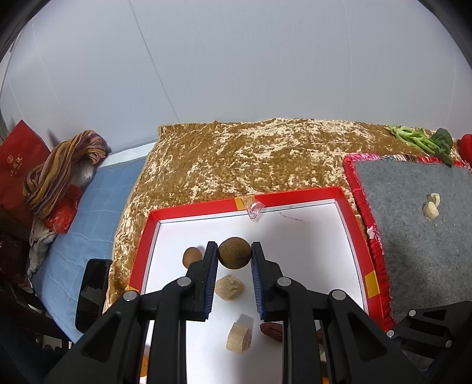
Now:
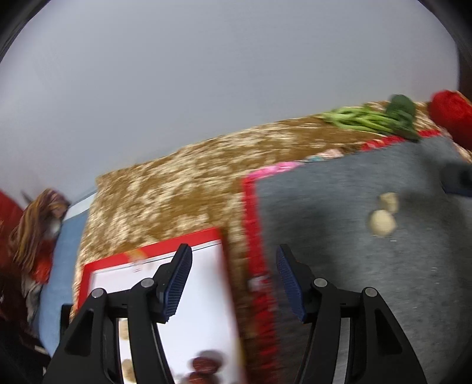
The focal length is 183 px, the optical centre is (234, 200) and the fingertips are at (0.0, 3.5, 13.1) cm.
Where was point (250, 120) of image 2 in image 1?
[326, 114]
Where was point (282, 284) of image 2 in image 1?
[385, 236]
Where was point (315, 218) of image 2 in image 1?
[395, 197]
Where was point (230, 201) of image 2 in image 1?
[335, 171]
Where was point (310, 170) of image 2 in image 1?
[389, 165]
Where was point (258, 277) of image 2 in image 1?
[372, 229]
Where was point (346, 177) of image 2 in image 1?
[409, 176]
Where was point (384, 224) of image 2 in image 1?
[434, 210]
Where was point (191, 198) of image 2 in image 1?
[296, 161]
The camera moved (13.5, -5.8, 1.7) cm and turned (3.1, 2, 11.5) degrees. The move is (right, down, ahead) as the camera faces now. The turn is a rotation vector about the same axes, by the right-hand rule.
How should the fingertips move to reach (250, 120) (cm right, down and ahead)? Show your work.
Match in image 1: (326, 114)
Lens distortion: too large to triangulate
Estimated depth: about 30.7 cm
Right of the camera: about 3.0 cm
Down from the camera: about -14.4 cm
Offset = (right, down, depth) - fingertips = (3.0, -14.4, 30.7) - (0.0, 3.5, 13.1) = (3.0, -17.9, 17.6) cm
If I closed now, would that point be between the fingertips? no
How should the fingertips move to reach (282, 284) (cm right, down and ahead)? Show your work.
Match in image 1: (385, 236)
Lens distortion: too large to triangulate
Estimated depth: about 14.4 cm
Right of the camera: about 4.3 cm
Down from the camera: about 7.4 cm
Offset = (right, down, depth) - fingertips = (4.3, 7.4, 14.4) - (0.0, 3.5, 13.1) = (4.3, 3.9, 1.3) cm
If I closed now, would that point be between the fingertips? no
